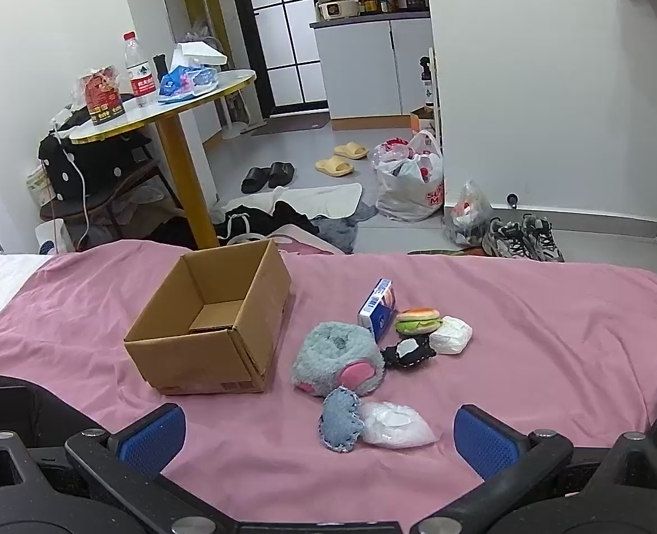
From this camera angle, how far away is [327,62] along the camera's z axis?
2469mm

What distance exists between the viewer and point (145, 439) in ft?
0.332

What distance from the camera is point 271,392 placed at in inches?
18.52

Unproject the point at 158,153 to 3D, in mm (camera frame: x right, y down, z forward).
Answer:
(-715, -493, 1638)

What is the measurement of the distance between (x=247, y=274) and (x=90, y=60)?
1.518 metres

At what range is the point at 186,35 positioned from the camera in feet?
8.928

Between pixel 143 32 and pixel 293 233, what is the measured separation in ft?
3.606

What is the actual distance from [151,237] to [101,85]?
0.761 m

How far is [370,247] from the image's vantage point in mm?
1527

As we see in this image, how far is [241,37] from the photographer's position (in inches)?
115.09

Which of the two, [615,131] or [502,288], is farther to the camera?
[615,131]

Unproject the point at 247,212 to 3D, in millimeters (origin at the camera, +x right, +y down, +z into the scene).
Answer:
(-305, -211, 1568)

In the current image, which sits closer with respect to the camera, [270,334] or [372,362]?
[372,362]

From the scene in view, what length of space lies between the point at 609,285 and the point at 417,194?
3.508 ft

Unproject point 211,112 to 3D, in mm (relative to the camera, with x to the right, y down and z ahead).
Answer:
(-862, -1165, 2906)

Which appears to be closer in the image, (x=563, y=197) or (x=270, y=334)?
(x=270, y=334)

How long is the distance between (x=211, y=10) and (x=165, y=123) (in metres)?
2.345

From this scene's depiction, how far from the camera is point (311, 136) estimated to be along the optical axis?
274.0 centimetres

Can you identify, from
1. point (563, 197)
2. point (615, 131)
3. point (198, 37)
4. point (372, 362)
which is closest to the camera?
point (372, 362)

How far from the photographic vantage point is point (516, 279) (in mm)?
555

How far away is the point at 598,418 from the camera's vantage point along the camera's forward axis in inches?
13.93

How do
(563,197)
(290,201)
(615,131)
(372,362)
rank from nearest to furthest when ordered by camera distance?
(372,362) → (615,131) → (563,197) → (290,201)

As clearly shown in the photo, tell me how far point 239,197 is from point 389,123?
1.145 m
